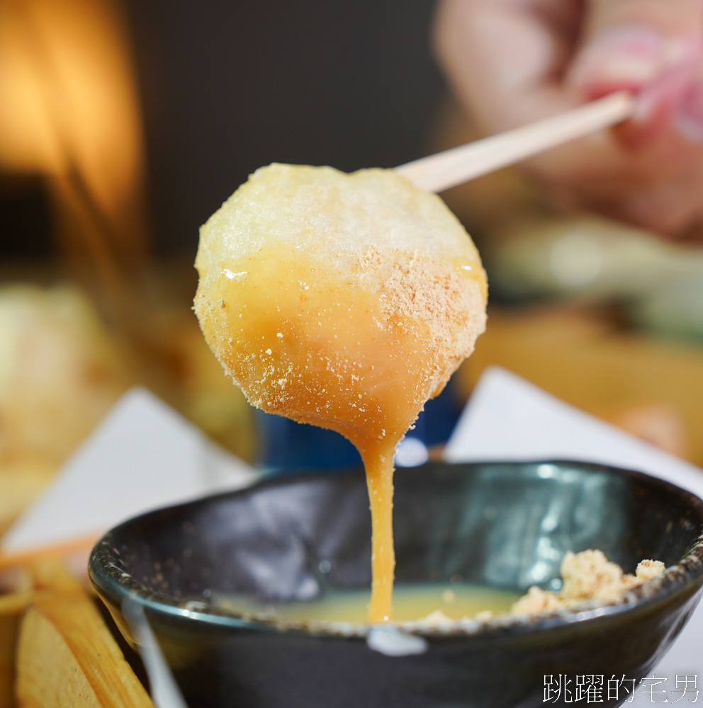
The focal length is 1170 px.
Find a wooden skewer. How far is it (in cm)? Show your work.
Pixel: (514, 144)
Opposite edges: (408, 178), (633, 102)
Span in pixels = √((633 − 408)² + (178 − 102)²) = 237 px
True span ≈ 3.7 cm
Depth = focal length × true span ÷ span in pixels = 1170 × 3.7 ÷ 237 = 18.3 cm
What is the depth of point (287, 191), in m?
0.16
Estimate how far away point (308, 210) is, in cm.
15.5
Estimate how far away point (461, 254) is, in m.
0.16
